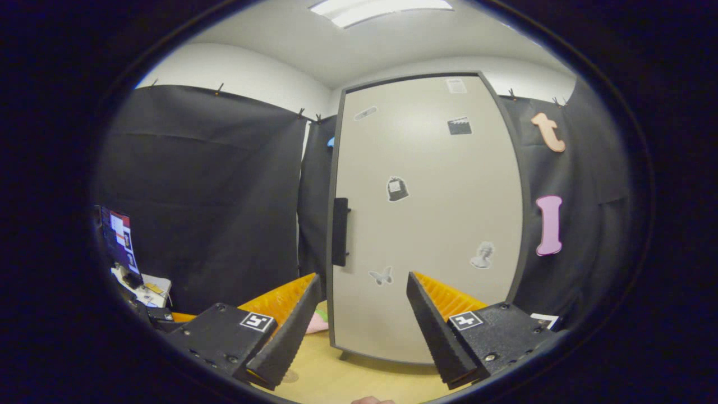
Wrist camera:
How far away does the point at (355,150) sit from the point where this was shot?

0.39 m.

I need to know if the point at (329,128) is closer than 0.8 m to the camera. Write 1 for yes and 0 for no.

0

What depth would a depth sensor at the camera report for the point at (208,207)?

0.83 m.

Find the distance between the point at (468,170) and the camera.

0.27 m.

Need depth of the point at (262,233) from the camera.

0.93 m.

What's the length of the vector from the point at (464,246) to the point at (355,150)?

0.32 m.

